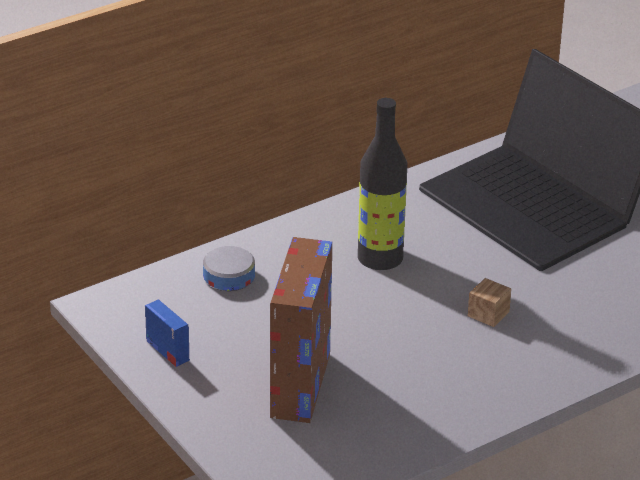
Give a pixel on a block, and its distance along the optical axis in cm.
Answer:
(489, 302), 319.5 cm

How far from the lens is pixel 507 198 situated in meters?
3.486

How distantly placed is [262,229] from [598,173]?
584 millimetres

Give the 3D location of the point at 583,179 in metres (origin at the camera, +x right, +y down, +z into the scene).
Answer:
(0.454, -0.104, 3.493)

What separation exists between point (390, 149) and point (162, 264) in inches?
17.02

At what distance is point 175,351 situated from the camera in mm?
3106

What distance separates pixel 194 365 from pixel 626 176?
2.713 feet

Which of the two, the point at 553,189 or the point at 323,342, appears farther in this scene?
the point at 553,189

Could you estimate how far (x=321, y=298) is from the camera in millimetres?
2982

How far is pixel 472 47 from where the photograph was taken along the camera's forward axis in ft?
13.169

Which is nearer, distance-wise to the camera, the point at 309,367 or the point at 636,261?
the point at 309,367

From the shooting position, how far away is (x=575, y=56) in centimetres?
557.8

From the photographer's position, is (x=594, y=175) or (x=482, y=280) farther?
(x=594, y=175)

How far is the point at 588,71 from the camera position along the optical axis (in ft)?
18.092

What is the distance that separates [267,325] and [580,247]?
1.827 ft

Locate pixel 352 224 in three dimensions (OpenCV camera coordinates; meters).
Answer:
(0.055, -0.026, 3.439)

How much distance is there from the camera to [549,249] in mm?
3369

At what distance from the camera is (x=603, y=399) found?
3.105 meters

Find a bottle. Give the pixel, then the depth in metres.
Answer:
(382, 195), 3.247 metres
